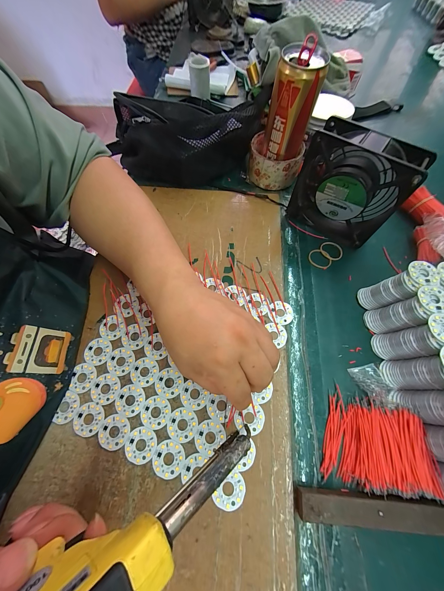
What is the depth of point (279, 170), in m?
0.33
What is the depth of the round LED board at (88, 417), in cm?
22.0
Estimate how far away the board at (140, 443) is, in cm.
21.1
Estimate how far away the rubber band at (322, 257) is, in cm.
30.4
